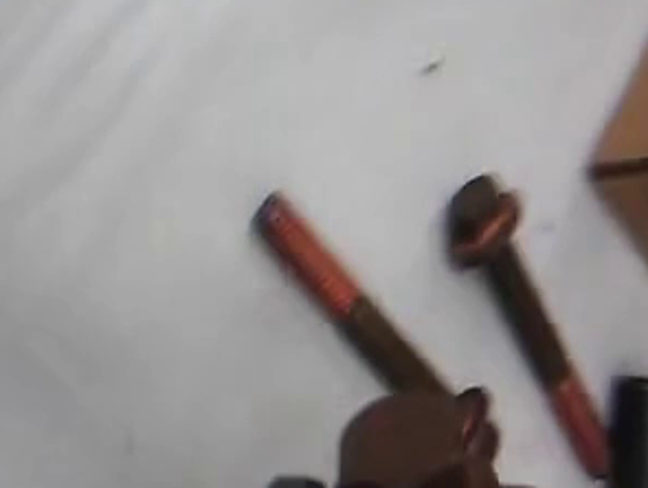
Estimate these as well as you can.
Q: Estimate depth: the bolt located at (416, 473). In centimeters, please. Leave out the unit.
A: 10.0
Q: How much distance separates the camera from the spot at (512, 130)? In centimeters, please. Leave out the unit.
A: 26.9
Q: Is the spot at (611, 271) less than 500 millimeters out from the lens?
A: Yes.
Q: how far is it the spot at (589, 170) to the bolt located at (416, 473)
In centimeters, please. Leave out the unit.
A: 19.3
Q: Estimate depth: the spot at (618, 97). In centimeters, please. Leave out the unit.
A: 28.6
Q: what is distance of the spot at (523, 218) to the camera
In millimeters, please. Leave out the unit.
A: 269
